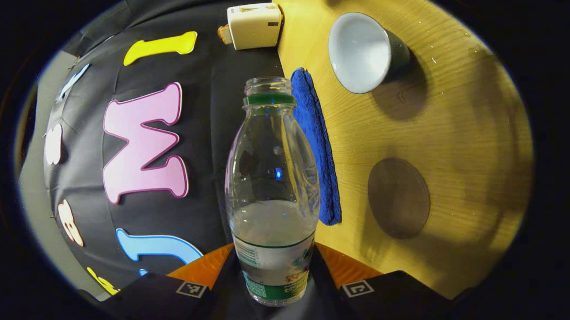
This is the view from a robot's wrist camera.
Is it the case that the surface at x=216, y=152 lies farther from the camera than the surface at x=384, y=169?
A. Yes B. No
A. Yes
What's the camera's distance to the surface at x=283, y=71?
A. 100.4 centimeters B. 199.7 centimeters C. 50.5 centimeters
C. 50.5 centimeters
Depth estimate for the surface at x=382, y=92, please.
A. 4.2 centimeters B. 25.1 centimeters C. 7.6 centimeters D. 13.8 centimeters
D. 13.8 centimeters
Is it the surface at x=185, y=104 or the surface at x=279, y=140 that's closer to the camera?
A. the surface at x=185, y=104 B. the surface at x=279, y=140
B. the surface at x=279, y=140
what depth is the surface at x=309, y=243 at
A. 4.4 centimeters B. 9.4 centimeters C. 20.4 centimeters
B. 9.4 centimeters
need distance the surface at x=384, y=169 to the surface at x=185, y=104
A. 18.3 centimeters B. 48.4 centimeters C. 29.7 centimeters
B. 48.4 centimeters
